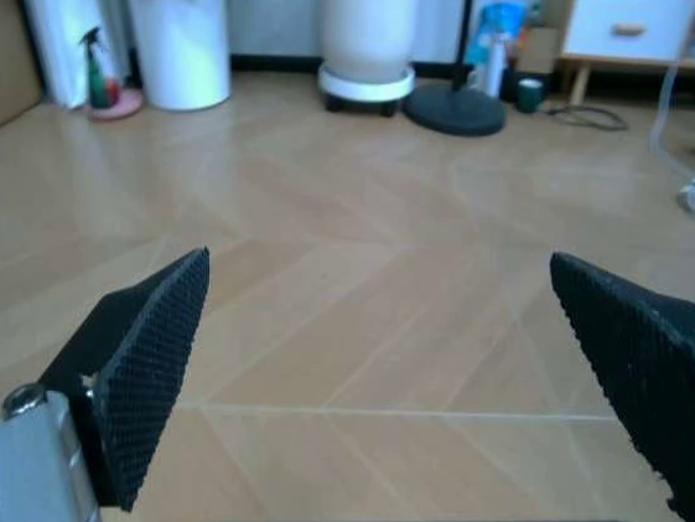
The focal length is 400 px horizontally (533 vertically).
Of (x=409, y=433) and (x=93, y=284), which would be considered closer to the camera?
(x=409, y=433)

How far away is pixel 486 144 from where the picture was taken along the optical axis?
4.874 ft

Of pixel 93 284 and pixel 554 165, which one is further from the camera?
pixel 554 165

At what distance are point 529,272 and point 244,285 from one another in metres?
0.670

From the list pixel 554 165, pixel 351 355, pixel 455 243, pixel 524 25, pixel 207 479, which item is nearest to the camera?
pixel 207 479

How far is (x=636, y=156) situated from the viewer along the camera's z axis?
4.848ft

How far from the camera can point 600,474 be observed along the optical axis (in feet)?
2.077

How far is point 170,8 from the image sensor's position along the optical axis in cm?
141.2

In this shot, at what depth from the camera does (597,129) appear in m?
1.644

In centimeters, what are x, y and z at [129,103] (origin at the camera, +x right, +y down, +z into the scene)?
(-86.5, -46.9, 155.2)

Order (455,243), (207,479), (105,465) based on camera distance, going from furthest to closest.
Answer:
(455,243) → (207,479) → (105,465)

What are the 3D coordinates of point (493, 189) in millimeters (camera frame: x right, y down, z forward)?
(455, -168, 1251)

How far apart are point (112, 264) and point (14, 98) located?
997 mm

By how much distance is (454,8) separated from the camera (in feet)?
6.306

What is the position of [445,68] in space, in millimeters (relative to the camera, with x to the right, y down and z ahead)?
(499, -735, 2038)

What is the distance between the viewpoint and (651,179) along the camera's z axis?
1.354 metres

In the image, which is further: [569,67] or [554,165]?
[569,67]

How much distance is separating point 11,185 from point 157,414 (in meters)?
1.407

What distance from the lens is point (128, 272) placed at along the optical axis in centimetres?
88.6

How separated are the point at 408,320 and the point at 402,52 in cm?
98.9

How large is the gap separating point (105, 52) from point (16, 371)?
115.3 centimetres

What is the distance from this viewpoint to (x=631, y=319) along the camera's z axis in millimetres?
97

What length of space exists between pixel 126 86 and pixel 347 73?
102.4 centimetres
